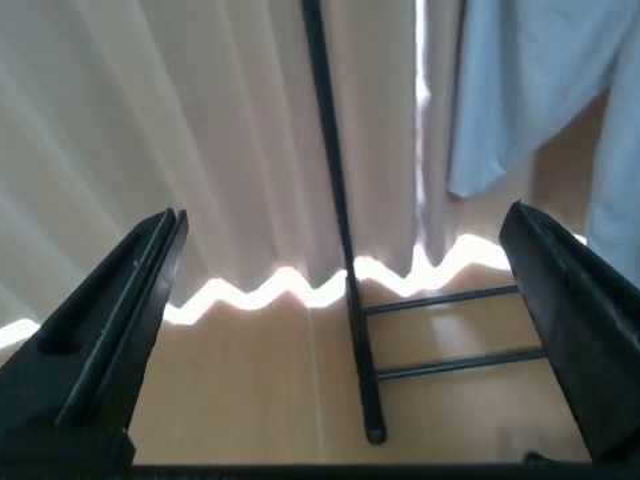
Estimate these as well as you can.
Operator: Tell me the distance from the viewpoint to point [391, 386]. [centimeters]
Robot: 87.1 cm
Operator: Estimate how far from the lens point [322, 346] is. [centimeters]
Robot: 96.4 cm
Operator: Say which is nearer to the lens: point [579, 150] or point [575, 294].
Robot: point [575, 294]
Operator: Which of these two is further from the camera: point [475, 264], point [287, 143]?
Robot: point [475, 264]
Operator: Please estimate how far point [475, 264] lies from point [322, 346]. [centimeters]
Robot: 40.0 cm
